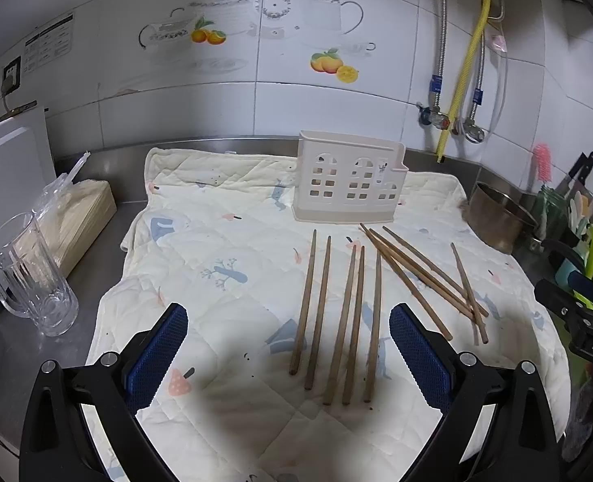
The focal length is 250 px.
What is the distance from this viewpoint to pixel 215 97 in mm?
394

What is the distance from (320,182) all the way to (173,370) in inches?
12.78

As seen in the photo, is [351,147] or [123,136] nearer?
[351,147]

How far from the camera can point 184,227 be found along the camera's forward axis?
366 millimetres

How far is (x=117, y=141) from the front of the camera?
39.0cm

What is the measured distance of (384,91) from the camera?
0.439 metres

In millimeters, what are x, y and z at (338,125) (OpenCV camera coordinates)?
(88, -235, 474)

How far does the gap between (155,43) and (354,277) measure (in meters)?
0.527

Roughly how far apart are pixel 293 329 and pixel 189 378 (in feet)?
0.384

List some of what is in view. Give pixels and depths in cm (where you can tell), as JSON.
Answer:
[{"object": "cream plastic utensil holder", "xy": [349, 177], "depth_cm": 38.1}, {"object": "wrapped pack", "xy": [79, 215], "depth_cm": 29.4}, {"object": "quilted cream mat", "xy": [221, 257], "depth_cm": 32.8}, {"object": "glass mug", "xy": [29, 275]}]

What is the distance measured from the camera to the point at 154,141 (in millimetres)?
404

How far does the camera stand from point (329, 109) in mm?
449

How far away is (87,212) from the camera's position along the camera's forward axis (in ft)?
1.016

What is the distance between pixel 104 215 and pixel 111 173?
0.326 ft

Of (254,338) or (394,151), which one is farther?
(394,151)

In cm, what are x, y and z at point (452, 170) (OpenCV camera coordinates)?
(41.6, -18.3, 55.6)

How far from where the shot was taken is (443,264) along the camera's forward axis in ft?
1.185
